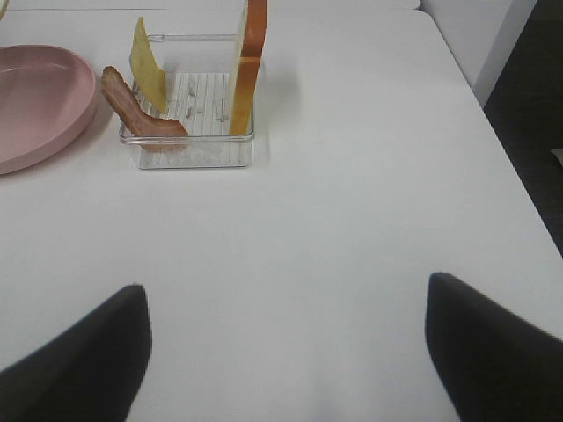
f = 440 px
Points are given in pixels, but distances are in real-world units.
Now find how far the spot at pixel (3, 156) is from the spot at pixel (496, 256). Roughly is fine. Reply in plain English. -> Straight-line distance, the spot at pixel (496, 256) to the spot at pixel (3, 156): 0.51 m.
Checking: how far is the spot at pixel (420, 209) from my camera right now? Roughly is fine. Use a full sentence. -> In camera coordinates, the spot at pixel (420, 209) has a depth of 0.44 m.
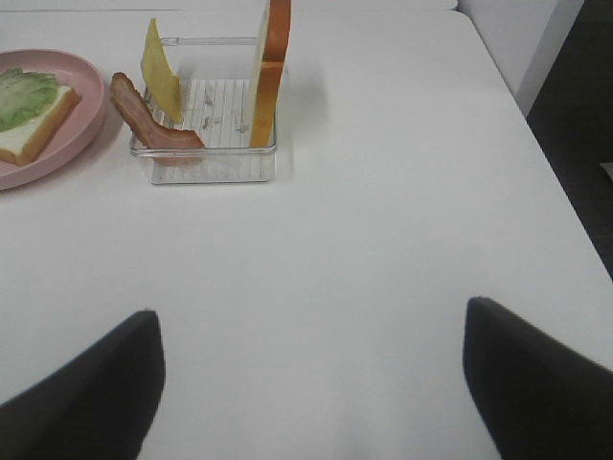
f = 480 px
Now find how far the spot at pixel (438, 195) is from the spot at pixel (10, 196). Roughly is fine. Reply in plain English. -> Straight-line distance, the spot at pixel (10, 196) to the spot at pixel (438, 195): 0.41 m.
Checking: how far is the spot at pixel (316, 425) from my camera right now? Roughly is fine. Use a full sentence. -> In camera coordinates, the spot at pixel (316, 425) has a depth of 0.33 m.
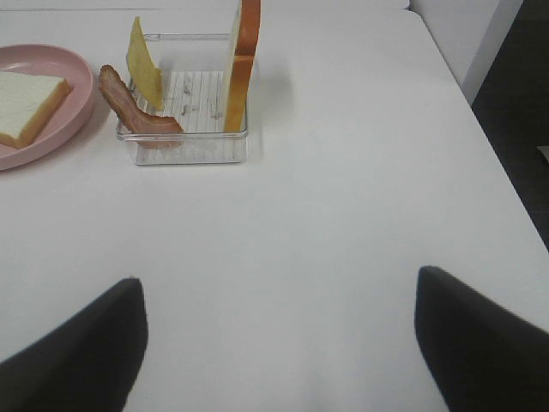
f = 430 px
Now find how far the spot at pixel (442, 70) is from the spot at pixel (11, 73). Roughly is fine. Reply in plain English. -> Straight-line distance, the spot at pixel (11, 73) to the spot at pixel (442, 70): 0.56 m.
Checking: how far is the spot at pixel (117, 104) from my camera right now? Roughly is fine. Use a full sentence. -> In camera coordinates, the spot at pixel (117, 104) has a depth of 0.44 m.
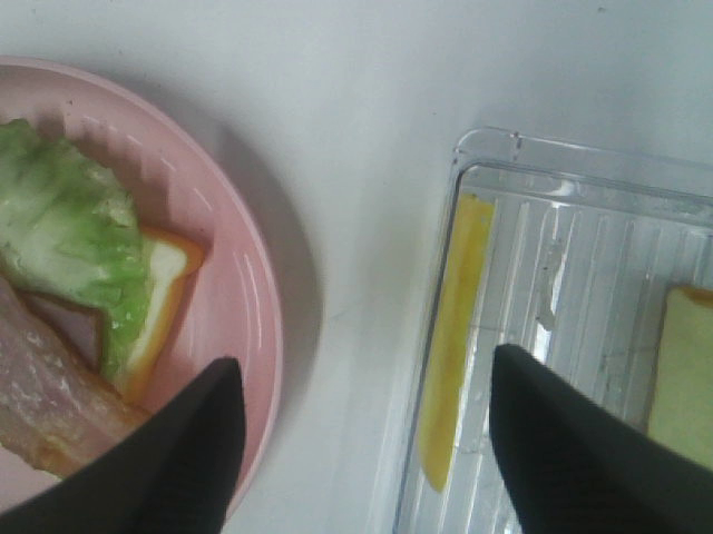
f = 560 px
Now find how far the spot at pixel (71, 38) is from the spot at pixel (163, 107). Roughly is fine. Reply in plain English. -> Straight-line distance, the spot at pixel (163, 107) to the spot at pixel (71, 38): 0.05 m.
Checking: how far is the spot at pixel (316, 482) from my camera right now? Roughly is fine. Use a full sentence. -> In camera coordinates, the spot at pixel (316, 482) has a depth of 0.24 m.
